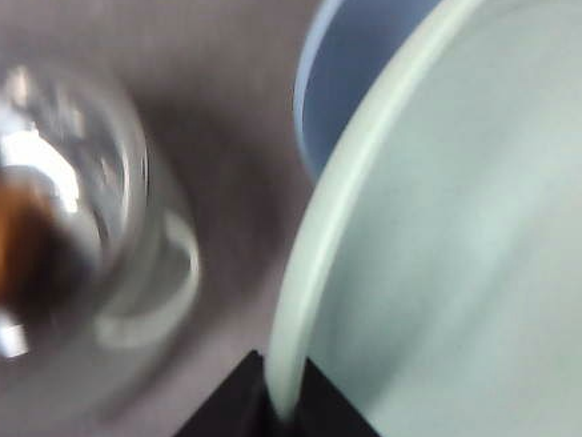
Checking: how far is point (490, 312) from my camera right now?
About 17 cm from the camera.

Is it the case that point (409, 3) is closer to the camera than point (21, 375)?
no

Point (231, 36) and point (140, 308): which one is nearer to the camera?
It's point (140, 308).

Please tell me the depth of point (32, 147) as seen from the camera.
I'd estimate 42 cm.

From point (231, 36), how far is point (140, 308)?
Best guess: 31 cm.

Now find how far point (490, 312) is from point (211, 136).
The distance is about 35 cm.

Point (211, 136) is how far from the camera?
Around 48 cm.

